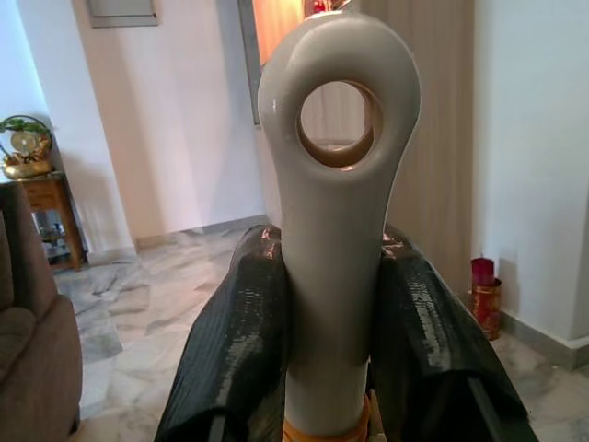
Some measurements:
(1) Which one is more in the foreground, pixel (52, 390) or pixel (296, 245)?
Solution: pixel (296, 245)
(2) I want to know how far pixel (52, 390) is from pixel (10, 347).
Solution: about 18.0 cm
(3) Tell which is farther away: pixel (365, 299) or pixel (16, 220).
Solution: pixel (16, 220)
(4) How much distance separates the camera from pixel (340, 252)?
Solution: about 7.0 cm
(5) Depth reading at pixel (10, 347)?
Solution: about 86.6 cm
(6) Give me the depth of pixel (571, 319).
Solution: about 113.7 cm
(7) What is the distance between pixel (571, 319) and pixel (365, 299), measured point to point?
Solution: about 136.6 cm
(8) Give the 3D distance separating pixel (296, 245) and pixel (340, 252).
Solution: about 0.8 cm
